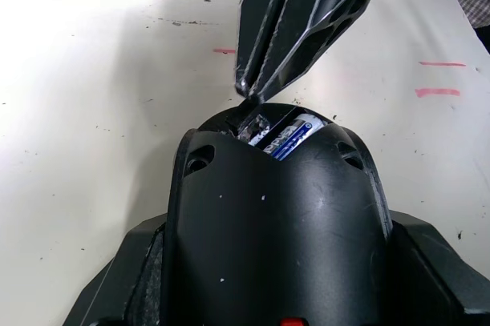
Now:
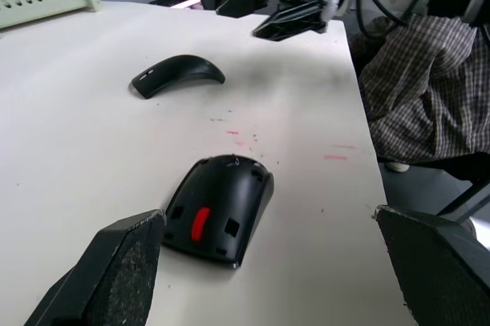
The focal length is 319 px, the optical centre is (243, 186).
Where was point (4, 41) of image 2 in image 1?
out of view
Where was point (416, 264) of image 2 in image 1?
on the gripper
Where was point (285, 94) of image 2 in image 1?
out of view
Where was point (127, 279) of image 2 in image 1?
on the gripper
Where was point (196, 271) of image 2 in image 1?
out of view
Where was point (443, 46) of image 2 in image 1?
out of view
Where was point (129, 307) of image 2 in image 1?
on the gripper
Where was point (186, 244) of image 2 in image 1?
out of view
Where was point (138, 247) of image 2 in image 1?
on the gripper
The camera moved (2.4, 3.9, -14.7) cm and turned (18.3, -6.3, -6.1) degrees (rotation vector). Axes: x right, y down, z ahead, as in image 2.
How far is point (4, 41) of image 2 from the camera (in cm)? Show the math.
In image 1: out of view, so can't triangulate
Depth by eye: about 50.0 cm
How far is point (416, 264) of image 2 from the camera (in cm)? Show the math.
In image 1: it moves with the camera, so can't triangulate
Depth by eye: about 8.0 cm
